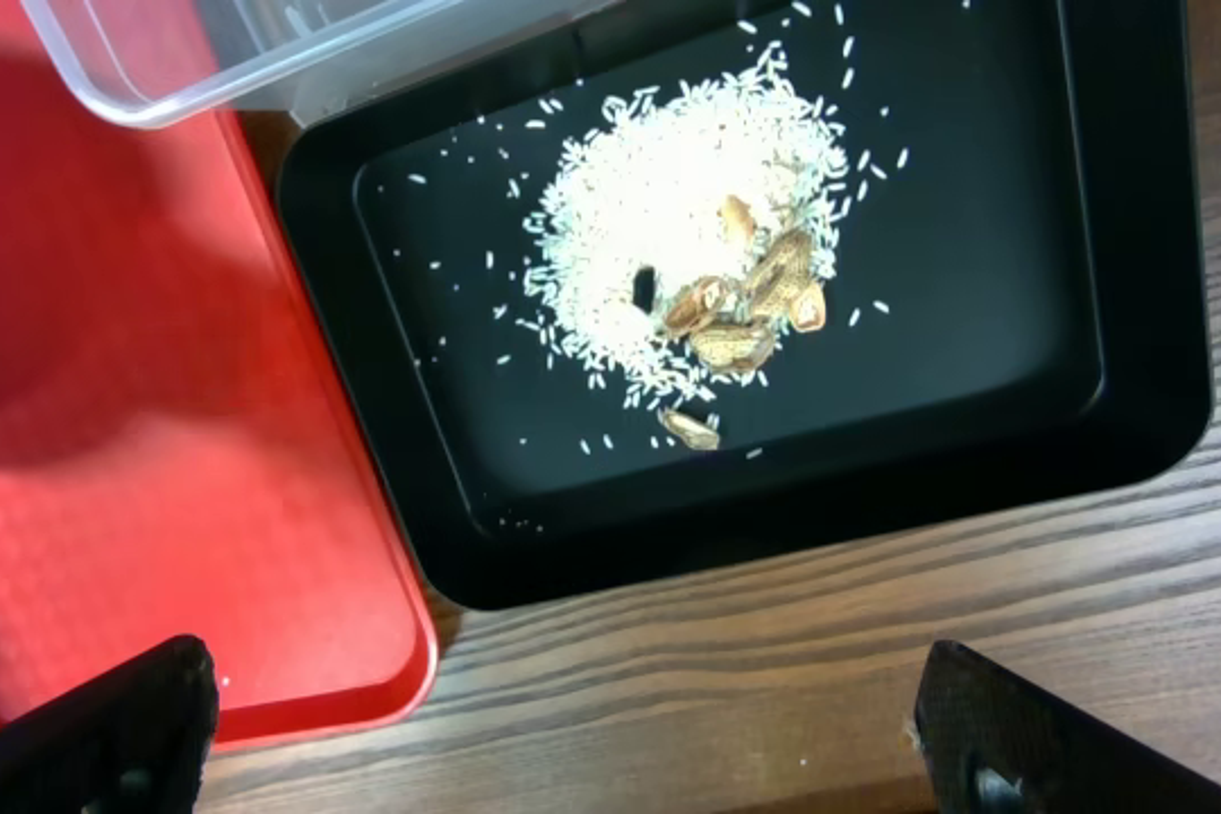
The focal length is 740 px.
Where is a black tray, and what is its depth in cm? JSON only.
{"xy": [1007, 396], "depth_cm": 26.6}
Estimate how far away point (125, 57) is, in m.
0.189
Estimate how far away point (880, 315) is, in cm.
26.3
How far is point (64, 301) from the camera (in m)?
0.314
